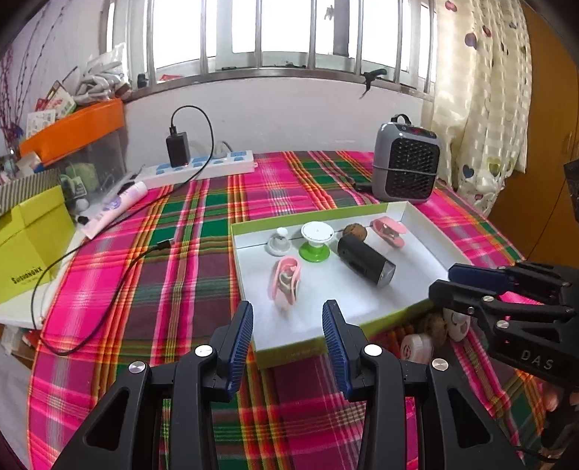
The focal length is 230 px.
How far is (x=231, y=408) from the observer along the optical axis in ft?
0.411

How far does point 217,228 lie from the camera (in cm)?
28.9

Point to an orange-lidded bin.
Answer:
(75, 141)

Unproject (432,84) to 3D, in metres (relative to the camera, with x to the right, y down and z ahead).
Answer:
(0.481, -0.520, 0.538)

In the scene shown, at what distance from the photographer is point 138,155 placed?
1.655 feet

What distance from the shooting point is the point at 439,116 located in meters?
0.553

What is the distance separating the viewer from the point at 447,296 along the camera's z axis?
0.402ft

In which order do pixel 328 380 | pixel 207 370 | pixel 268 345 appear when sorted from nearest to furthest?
pixel 207 370 < pixel 328 380 < pixel 268 345

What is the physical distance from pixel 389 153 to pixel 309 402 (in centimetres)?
32.3

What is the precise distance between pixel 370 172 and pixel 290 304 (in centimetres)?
37.6

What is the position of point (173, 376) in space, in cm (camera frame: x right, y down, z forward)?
(-4.2, 5.0, 6.3)

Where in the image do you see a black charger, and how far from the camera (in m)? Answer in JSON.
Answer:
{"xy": [178, 150], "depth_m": 0.392}

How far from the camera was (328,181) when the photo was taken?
409 millimetres

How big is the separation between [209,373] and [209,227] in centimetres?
24.4

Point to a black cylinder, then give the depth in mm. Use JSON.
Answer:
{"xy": [365, 262], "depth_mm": 214}

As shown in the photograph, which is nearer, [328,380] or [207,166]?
[328,380]

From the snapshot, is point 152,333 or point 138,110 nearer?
point 152,333

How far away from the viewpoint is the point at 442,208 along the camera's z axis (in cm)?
35.8

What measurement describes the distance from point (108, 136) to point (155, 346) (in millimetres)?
499

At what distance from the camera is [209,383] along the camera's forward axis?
0.204ft
